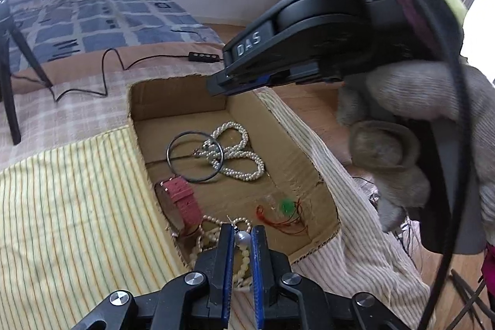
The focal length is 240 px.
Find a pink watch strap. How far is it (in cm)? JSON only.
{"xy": [180, 191], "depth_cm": 20.0}
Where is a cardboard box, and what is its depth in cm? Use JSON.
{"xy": [165, 108], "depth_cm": 31.7}
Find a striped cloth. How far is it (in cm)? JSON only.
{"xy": [95, 238], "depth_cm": 20.1}
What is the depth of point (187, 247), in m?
0.225
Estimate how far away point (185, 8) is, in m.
1.370
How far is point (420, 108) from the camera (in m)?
0.075
